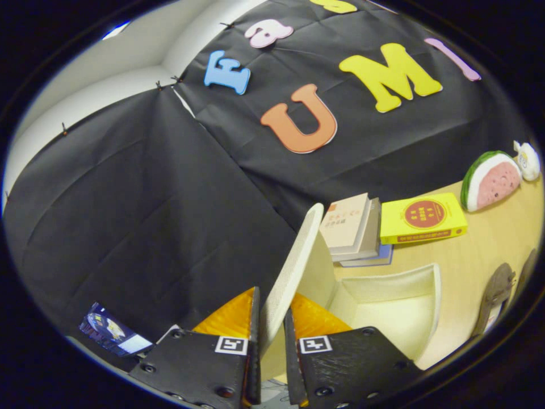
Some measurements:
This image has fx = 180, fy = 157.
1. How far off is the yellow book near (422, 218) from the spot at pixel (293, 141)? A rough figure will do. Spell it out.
sixty-six centimetres
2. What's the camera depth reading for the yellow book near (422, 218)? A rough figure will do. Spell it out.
thirty-nine centimetres
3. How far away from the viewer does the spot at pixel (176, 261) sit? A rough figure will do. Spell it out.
sixty-nine centimetres
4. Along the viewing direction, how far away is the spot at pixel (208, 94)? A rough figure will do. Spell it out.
eighty-six centimetres
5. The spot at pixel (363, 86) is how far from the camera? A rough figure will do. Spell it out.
fifty-one centimetres
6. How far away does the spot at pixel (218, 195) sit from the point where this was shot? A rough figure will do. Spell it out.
eighty-six centimetres
